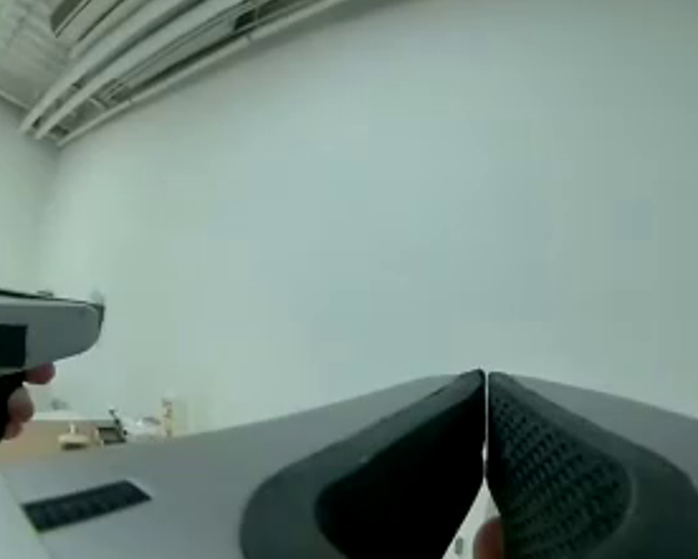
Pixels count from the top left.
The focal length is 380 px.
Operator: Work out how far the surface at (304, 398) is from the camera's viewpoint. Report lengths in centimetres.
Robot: Approximately 133 centimetres
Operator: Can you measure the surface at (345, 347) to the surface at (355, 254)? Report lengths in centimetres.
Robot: Approximately 30 centimetres
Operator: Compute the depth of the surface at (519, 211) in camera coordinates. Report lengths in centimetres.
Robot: Approximately 97 centimetres
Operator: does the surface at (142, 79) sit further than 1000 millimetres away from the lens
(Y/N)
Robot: Y
